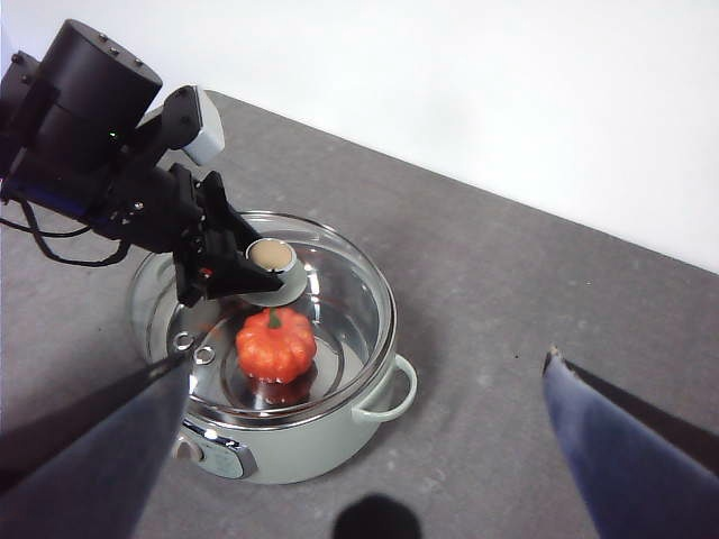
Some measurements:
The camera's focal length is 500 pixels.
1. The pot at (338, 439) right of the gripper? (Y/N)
N
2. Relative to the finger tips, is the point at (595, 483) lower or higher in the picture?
The point at (595, 483) is lower in the picture.
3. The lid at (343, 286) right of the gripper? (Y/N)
N
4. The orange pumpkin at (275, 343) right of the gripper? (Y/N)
N
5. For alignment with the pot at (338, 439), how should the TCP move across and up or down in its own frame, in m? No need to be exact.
It's 0.03 meters left and 0.24 meters down.
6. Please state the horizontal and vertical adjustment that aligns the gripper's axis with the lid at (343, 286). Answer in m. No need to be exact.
It's 0.03 meters left and 0.15 meters down in the gripper's frame.
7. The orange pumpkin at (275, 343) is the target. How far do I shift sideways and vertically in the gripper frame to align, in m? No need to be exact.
Go 0.09 meters left and 0.18 meters down.
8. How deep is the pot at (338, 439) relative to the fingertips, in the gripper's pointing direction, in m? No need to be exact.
About 0.26 meters along the axis.
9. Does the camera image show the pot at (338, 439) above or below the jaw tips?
In the camera image, the pot at (338, 439) is below the jaw tips.
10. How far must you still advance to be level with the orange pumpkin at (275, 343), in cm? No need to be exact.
Still 33 centimeters.
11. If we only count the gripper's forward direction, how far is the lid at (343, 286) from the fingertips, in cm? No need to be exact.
The lid at (343, 286) is 40 centimeters ahead.
